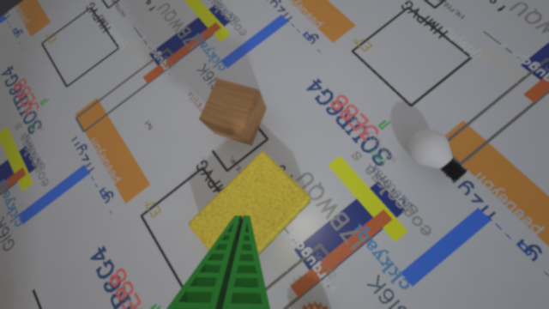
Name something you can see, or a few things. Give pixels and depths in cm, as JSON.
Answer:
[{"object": "sponge", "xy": [255, 199], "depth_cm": 21.6}, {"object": "bulb", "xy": [434, 153], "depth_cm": 20.9}, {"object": "cube", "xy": [233, 111], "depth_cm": 22.8}]

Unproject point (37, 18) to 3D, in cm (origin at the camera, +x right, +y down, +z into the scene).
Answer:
(-30.0, -17.2, 34.4)

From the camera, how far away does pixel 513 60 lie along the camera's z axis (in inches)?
9.69

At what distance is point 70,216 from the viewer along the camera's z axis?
0.882 ft

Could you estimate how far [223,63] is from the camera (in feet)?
0.946

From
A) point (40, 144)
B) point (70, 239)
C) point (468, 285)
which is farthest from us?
point (40, 144)

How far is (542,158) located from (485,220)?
0.233ft

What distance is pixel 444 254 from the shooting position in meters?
0.215

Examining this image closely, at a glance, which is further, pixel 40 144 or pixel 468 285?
pixel 40 144

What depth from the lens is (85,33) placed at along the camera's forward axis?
327mm

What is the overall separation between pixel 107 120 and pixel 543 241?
1.332 ft

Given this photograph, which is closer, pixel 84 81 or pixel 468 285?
pixel 468 285

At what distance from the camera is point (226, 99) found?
9.12 inches

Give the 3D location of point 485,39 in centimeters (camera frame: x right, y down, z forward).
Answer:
(19.7, -10.7, 25.5)

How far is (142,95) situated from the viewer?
0.293 m

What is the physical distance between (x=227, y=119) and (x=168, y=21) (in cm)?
17.3

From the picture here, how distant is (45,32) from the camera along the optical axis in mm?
336

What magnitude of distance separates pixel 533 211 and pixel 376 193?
118 mm
